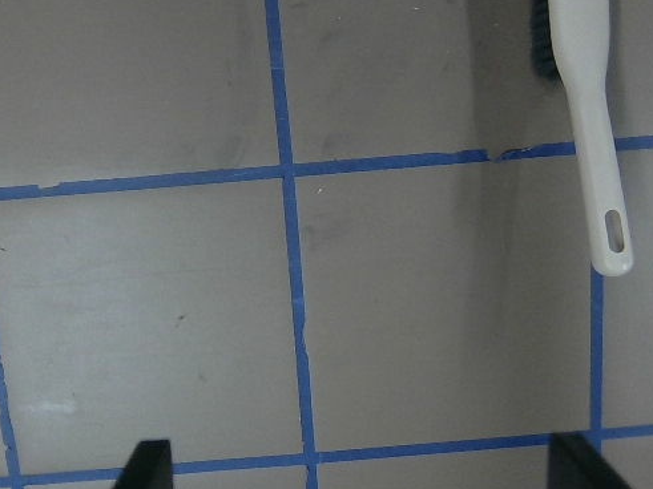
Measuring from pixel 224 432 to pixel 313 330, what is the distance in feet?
0.376

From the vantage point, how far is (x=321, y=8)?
44.5 cm

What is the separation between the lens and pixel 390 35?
1.478ft

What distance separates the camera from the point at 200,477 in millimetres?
519

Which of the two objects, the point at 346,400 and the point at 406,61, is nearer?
the point at 406,61

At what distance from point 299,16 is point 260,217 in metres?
0.153

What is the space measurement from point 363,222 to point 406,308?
0.257ft

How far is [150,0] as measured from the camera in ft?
1.441

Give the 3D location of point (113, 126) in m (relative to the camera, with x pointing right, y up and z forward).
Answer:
(-0.160, 0.089, 0.457)

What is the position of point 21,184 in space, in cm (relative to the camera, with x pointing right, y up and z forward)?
(-23.2, 4.6, 46.3)

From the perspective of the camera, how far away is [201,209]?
0.472m

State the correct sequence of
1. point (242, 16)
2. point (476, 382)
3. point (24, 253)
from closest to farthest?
1. point (242, 16)
2. point (24, 253)
3. point (476, 382)

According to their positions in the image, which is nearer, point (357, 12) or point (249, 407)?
point (357, 12)

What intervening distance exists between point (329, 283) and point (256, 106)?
148 millimetres

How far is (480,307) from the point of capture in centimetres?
49.6

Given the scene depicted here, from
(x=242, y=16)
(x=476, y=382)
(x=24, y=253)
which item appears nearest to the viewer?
(x=242, y=16)

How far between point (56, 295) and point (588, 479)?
1.455 feet

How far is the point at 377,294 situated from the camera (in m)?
0.490

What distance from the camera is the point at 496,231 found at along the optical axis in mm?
483

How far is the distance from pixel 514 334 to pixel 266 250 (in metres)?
0.210

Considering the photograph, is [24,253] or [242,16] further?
[24,253]

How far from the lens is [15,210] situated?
0.467 metres

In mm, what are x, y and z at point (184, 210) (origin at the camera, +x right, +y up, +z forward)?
(-110, 26, 472)
